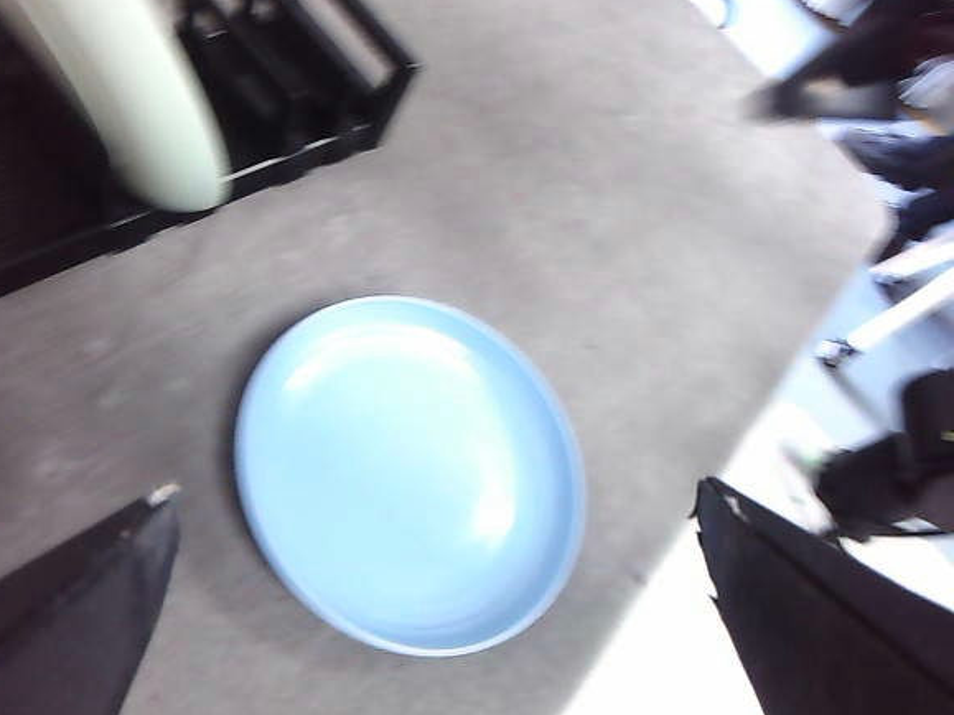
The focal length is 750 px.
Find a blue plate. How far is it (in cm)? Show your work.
Location: (411, 480)
Edges: (410, 299), (410, 653)
Apparent size = 653 − 299 = 354 px
Real size ≈ 19.5 cm
Distance = focal length × real size ÷ apparent size = 750 × 19.5 ÷ 354 = 41.3 cm
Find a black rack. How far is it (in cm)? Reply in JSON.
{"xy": [15, 200], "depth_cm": 40.4}
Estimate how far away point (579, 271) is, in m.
0.576
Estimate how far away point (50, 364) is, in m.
0.375
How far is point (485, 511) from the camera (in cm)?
43.1
